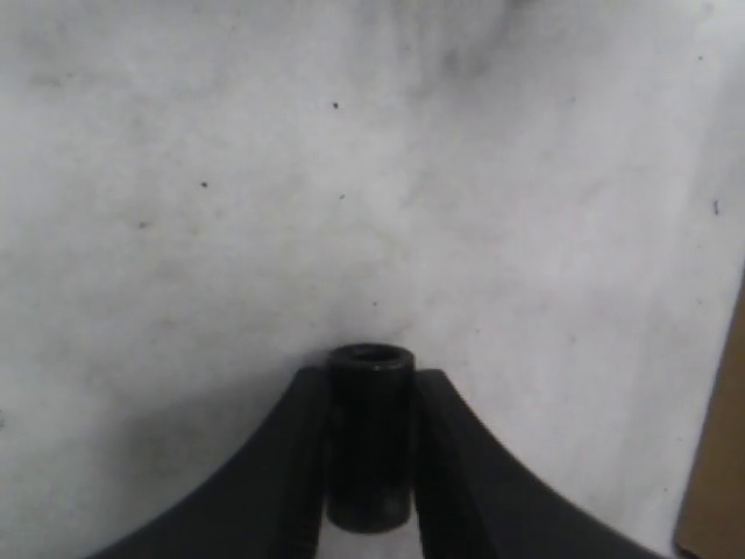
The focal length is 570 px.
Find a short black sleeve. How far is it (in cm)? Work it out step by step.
Location: (369, 438)
Edge pixels: (371, 344), (371, 533)
Span in the image = 533 − 344 = 189 px
Real span ≈ 3.5 cm
Depth = focal length × real span / span in the image = 570 × 3.5 / 189 = 10.6 cm
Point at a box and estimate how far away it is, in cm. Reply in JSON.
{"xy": [716, 467], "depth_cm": 15.0}
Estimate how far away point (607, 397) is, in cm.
14.5
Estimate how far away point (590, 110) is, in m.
0.137
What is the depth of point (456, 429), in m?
0.091
